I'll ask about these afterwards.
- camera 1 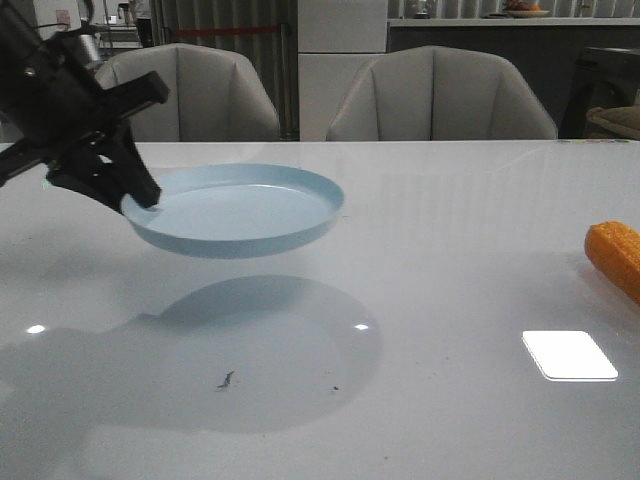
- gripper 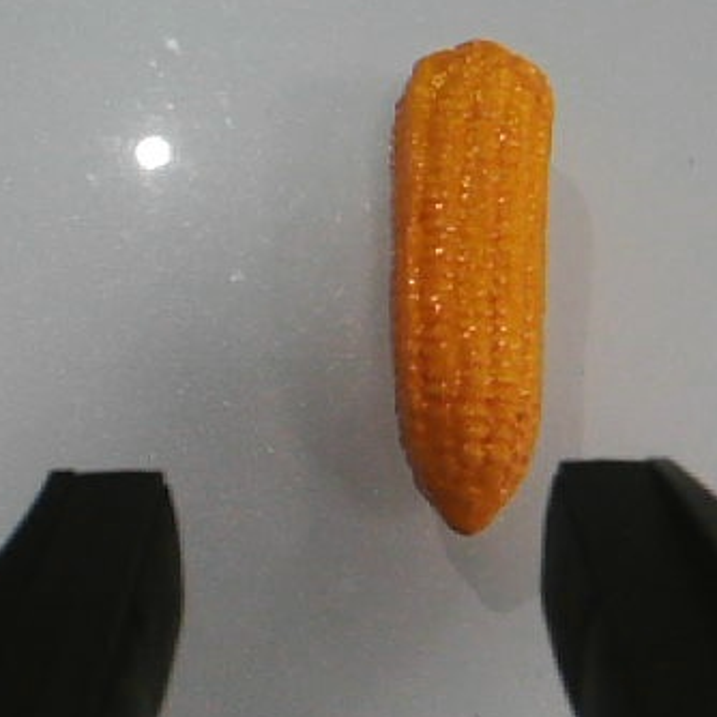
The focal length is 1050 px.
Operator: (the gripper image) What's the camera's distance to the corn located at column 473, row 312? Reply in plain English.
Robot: Roughly 0.264 meters.
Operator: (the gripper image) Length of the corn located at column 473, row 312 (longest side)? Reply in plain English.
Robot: Estimated 0.133 meters.
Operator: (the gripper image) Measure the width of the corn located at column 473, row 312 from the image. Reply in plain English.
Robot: Probably around 0.040 meters.
